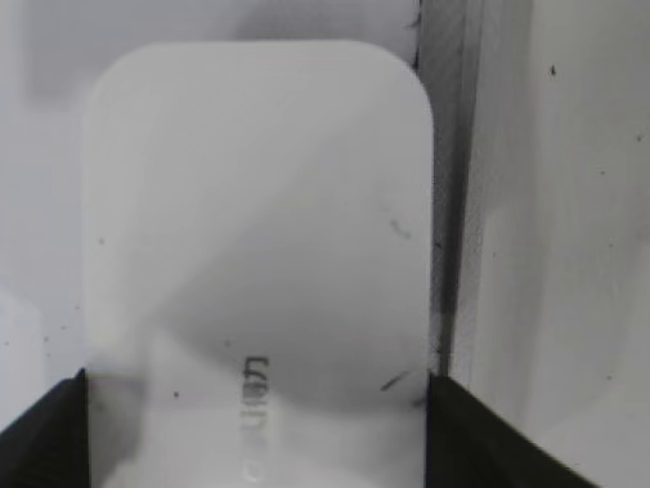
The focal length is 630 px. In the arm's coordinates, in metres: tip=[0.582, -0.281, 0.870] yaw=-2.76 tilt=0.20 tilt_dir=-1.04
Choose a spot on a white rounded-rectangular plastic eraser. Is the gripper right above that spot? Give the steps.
White rounded-rectangular plastic eraser: pixel (256, 256)
Going straight down, the gripper lands at: (253, 418)
Offset right in the picture ≈ 0.000 m
Offset up in the picture ≈ 0.033 m
Picture right, in the arm's axes = (cos(yaw), sin(yaw)) = (cos(-2.76), sin(-2.76)) = (-0.928, -0.372)
Picture up, in the arm's axes = (-sin(yaw), cos(yaw)) = (0.372, -0.928)
Move = offset right × picture right + offset up × picture up = 0.000 × (-0.928, -0.372) + 0.033 × (0.372, -0.928) = (0.012, -0.031) m
Target = tip + move = (0.582, -0.281) + (0.012, -0.031) = (0.594, -0.312) m
Distance to move = √(0.012² + (-0.031)²) = 0.033 m
Lined up (within 0.02 m)? 0.033 ≥ 0.02, so no
